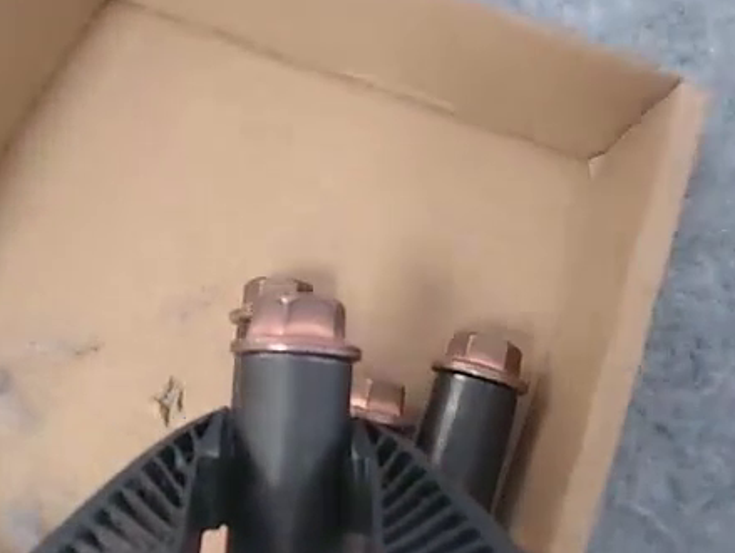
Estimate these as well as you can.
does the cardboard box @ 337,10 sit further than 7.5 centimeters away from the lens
Yep
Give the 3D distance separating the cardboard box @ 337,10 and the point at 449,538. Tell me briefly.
Roughly 13.2 centimeters.
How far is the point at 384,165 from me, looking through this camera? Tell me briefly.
Somewhere near 19.6 centimeters.
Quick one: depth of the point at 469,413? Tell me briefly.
Its depth is about 15.9 centimeters.
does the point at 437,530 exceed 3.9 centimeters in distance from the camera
Yep
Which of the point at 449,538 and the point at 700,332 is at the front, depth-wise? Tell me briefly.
The point at 449,538, I think.
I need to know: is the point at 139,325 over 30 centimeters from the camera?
Nope
